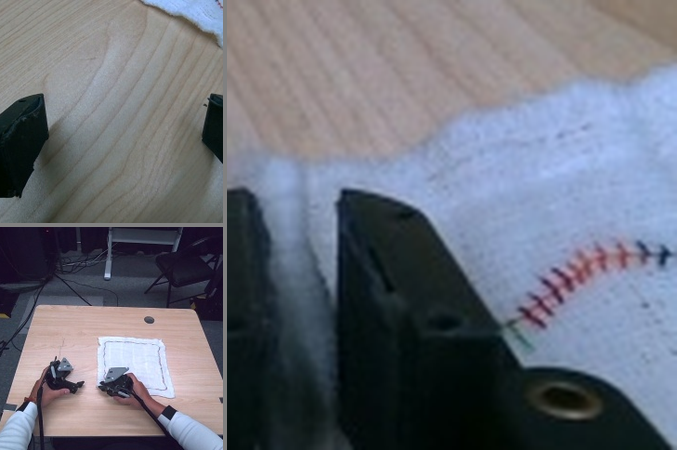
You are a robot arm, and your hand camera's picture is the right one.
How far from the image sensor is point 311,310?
0.308 ft

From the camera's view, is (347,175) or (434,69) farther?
(434,69)

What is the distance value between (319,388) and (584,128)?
0.172ft

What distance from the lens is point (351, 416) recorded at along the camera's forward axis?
8.5cm

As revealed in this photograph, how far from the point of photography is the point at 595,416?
0.069 meters

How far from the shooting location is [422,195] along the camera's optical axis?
107 mm

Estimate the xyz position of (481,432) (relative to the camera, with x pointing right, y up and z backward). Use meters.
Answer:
(0.002, -0.017, -0.073)

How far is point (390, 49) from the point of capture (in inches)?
5.43

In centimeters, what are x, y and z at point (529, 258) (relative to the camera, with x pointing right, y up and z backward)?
(0.8, -0.4, -10.4)

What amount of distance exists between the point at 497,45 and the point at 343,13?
0.083ft

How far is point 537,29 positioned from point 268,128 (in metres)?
0.050

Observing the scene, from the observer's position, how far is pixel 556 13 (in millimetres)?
151

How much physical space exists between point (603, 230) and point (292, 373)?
0.041 m

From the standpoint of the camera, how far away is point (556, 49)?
148 millimetres

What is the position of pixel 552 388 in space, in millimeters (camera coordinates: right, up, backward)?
(7, -13, -72)

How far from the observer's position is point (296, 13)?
136 millimetres

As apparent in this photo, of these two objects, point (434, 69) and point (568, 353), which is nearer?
point (568, 353)

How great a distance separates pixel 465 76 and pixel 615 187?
0.119 ft

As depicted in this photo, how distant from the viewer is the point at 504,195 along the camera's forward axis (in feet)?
0.357
